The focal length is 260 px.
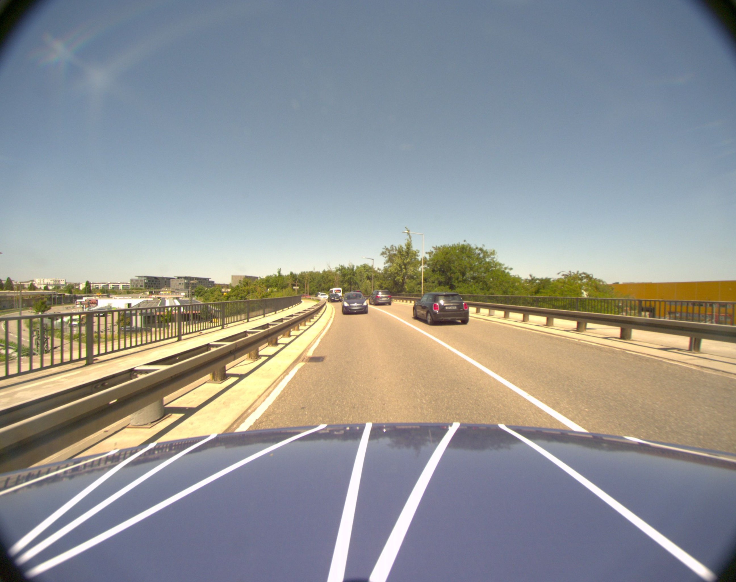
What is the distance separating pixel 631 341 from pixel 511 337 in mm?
2830

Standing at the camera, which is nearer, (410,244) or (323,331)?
(323,331)

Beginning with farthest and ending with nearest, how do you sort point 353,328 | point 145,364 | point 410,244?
point 410,244, point 353,328, point 145,364

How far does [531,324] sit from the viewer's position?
10562 mm

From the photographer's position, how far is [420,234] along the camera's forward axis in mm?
32069

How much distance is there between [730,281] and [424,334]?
117287mm

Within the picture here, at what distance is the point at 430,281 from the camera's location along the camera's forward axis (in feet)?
107

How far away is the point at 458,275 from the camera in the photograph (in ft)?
105

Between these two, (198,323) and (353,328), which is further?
(353,328)

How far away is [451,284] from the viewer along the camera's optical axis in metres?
34.6

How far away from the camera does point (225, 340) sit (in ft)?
26.6

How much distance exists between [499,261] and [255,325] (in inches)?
1242

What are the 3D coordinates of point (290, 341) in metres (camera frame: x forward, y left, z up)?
(7.97, 2.45, -1.47)

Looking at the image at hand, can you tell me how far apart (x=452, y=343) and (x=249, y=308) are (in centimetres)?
915

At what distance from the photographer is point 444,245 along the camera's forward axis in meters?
45.3

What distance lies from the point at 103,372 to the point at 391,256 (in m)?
41.8

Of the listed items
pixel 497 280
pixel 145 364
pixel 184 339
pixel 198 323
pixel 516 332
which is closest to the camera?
pixel 145 364

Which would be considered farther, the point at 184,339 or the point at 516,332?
the point at 516,332

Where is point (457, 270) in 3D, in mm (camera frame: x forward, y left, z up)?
(32900, -11225, 3016)

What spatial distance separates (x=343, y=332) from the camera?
10.6 metres

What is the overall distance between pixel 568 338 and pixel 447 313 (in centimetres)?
370

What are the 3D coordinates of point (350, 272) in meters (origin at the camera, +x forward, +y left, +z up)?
(58.45, 4.23, 4.82)

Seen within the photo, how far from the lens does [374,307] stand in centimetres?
2345
